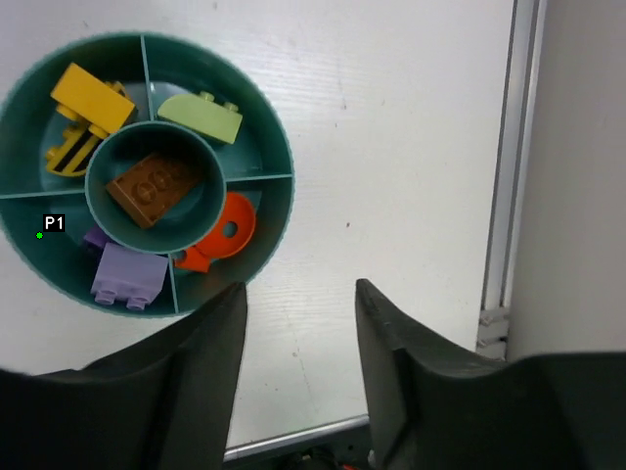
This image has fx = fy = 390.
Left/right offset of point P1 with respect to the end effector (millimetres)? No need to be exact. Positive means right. -145
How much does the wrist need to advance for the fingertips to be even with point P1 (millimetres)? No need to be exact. 55
